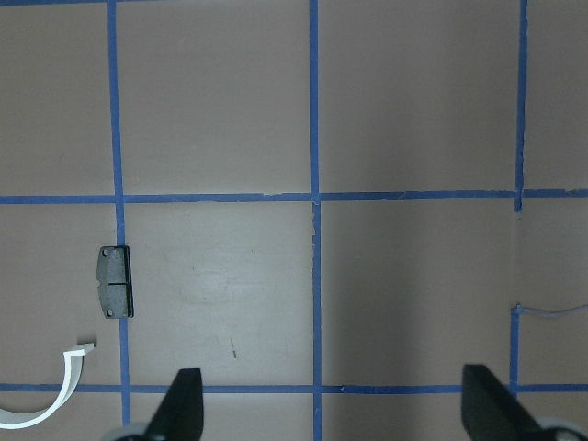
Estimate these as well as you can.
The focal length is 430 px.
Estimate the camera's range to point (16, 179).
52.2 cm
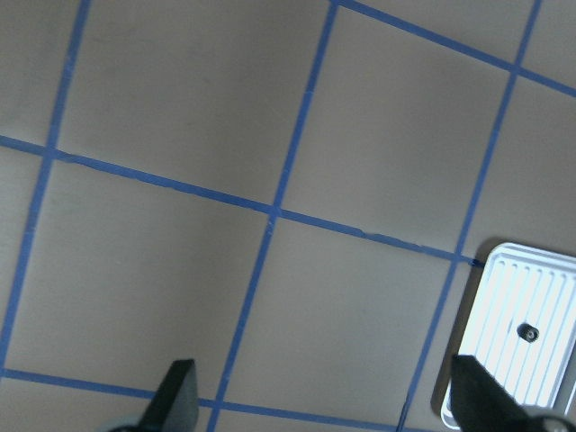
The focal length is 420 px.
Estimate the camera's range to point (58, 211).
43.1 cm
